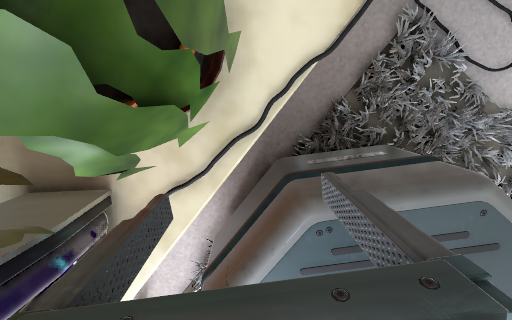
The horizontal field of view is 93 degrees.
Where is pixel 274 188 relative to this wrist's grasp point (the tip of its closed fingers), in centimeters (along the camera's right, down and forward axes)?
(3.7, 1.4, 17.3)

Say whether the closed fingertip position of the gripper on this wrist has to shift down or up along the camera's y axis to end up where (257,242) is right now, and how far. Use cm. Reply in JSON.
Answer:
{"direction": "down", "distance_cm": 7.5}

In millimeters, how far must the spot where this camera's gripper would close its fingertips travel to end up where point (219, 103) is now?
137

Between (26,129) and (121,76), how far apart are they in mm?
31

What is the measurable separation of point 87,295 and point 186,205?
22.3cm

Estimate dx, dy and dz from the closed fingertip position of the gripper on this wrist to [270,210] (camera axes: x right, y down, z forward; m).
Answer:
(0.029, 0.041, 0.139)

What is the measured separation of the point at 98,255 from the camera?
0.390 feet

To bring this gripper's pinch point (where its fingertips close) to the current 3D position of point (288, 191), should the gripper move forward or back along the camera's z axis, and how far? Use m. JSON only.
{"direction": "forward", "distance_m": 0.127}

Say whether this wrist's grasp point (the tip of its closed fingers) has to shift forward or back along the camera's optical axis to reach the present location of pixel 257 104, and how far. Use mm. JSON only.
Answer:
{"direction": "forward", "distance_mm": 89}

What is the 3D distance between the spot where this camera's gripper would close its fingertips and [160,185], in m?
0.16

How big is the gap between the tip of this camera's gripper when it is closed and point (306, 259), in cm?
14.4

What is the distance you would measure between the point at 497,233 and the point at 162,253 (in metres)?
0.43

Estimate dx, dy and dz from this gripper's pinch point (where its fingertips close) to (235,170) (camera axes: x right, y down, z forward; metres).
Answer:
(-0.038, -0.007, 0.335)

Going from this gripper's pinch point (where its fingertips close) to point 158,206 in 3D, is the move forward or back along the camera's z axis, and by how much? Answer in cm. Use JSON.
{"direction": "back", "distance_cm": 2.7}

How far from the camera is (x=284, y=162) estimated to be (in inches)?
18.01

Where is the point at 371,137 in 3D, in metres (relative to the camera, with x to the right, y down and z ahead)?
(0.244, -0.048, 0.511)

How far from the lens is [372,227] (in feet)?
0.39

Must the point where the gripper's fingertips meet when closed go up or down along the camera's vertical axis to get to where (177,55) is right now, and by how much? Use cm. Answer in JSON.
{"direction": "up", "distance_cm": 7.1}

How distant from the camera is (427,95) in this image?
49.5cm

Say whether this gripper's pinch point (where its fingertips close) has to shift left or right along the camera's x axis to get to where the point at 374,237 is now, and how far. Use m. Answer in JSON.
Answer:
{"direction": "right", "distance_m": 0.066}
